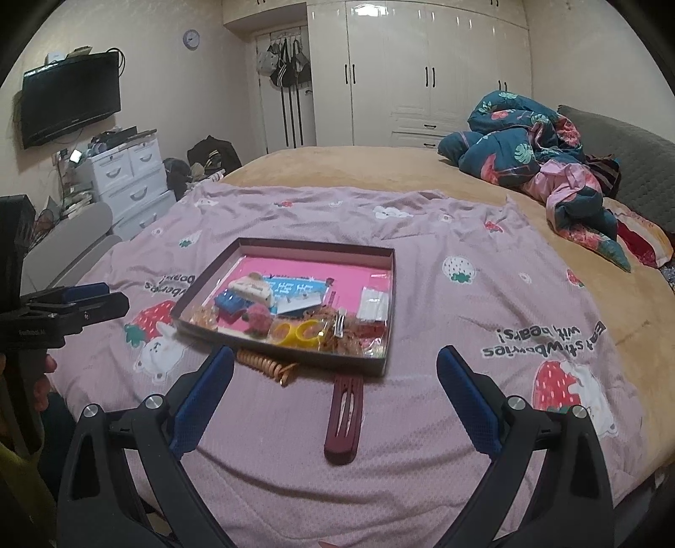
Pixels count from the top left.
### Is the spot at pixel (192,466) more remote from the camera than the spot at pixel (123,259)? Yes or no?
no

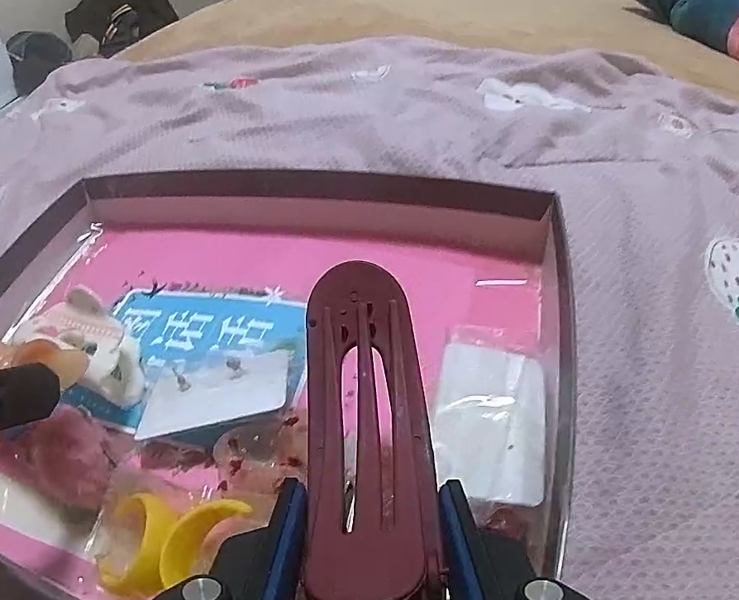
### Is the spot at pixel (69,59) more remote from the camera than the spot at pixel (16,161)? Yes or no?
yes

